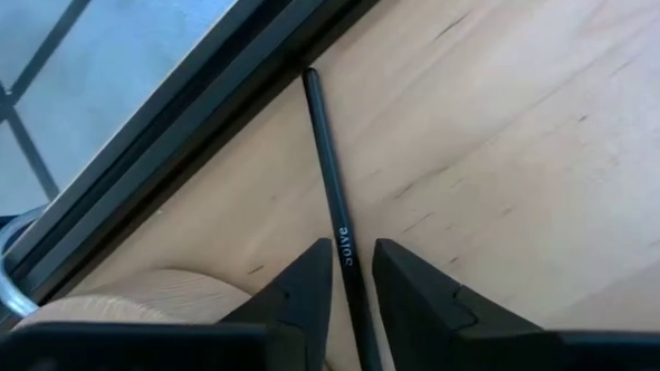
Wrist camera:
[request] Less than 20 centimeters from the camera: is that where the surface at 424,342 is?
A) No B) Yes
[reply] B
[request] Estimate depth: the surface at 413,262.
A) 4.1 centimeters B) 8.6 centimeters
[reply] B
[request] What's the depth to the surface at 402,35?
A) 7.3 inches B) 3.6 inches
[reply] B
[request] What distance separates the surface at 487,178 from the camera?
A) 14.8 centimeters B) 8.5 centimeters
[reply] B
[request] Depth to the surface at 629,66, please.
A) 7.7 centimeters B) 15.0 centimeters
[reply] A
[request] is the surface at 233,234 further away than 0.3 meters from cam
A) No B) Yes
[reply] A
